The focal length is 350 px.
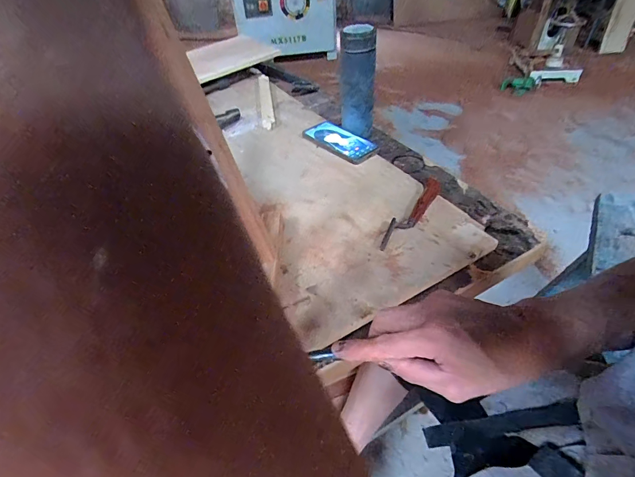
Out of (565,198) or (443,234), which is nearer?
(443,234)

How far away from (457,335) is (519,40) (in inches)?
105.64

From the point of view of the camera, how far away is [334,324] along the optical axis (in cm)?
42.3

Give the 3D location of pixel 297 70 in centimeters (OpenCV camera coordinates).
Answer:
(-15.4, -127.3, 264.2)

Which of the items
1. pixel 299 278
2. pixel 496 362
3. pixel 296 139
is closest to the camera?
pixel 496 362

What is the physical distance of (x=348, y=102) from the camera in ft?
2.324

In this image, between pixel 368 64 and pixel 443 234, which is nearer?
pixel 443 234

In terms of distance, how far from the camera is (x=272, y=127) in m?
0.800

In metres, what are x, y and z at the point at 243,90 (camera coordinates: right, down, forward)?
(-0.195, -0.390, 0.923)

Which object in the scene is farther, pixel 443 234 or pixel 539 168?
pixel 539 168

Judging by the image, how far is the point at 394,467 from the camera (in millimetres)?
935

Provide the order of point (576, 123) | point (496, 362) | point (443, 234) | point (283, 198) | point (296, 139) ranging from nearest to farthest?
1. point (496, 362)
2. point (443, 234)
3. point (283, 198)
4. point (296, 139)
5. point (576, 123)

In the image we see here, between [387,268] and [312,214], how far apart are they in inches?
6.26

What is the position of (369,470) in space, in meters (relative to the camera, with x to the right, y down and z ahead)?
(0.139, 0.621, 0.934)

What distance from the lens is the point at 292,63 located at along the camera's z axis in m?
2.624

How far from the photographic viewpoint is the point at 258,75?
3.212 feet

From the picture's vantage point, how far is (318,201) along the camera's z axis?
601 mm

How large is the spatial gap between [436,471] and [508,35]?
8.274 feet

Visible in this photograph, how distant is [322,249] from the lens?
0.516 meters

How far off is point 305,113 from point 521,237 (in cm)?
55.6

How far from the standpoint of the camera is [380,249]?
50.6cm

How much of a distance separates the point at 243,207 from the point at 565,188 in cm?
168.2

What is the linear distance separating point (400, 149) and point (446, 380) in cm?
54.4
